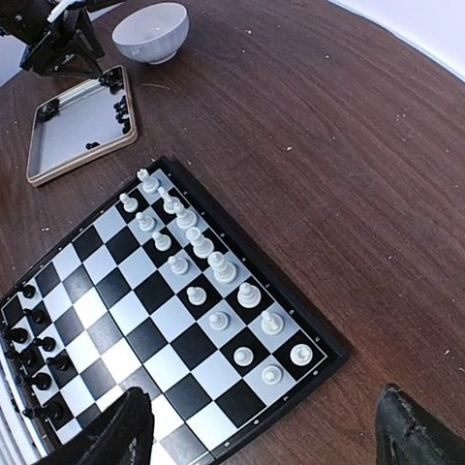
(1) From the wrist camera view, how far is the board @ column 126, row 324 from the fingertips in mm? Format: JSON
Solution: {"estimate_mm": 225}
